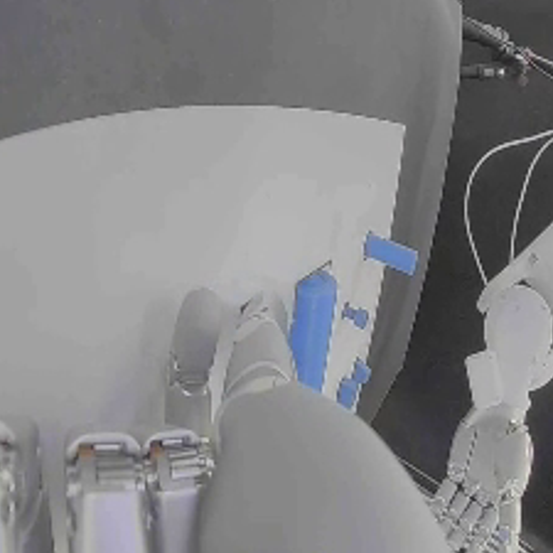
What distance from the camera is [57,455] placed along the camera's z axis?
8.6 cm

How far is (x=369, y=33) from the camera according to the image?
228 mm

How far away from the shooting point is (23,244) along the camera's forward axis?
0.238 feet

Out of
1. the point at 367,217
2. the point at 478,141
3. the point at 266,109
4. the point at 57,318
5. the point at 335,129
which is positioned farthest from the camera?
the point at 478,141

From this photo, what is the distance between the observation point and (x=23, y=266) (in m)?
0.073

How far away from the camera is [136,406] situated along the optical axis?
113 mm

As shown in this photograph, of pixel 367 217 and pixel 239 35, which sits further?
pixel 367 217

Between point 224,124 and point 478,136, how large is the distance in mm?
825

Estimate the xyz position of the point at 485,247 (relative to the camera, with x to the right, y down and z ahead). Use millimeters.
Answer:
(518, -84, 754)

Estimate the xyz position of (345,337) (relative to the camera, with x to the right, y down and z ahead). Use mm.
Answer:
(63, 43, 296)

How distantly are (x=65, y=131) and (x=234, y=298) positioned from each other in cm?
9.3

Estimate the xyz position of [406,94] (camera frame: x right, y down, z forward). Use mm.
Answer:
(134, -156, 324)

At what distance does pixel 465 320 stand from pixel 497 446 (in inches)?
21.51

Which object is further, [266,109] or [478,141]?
[478,141]

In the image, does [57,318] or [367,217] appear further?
[367,217]

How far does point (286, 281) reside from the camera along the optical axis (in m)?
0.188

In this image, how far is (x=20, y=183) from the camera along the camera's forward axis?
0.070 m

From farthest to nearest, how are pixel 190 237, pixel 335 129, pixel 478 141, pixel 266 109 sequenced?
pixel 478 141, pixel 335 129, pixel 266 109, pixel 190 237

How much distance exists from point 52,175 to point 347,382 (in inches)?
11.42

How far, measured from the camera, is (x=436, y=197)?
62.4 cm

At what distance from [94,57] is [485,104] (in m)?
0.889

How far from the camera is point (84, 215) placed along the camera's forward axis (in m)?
0.087

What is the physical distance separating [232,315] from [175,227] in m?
0.048
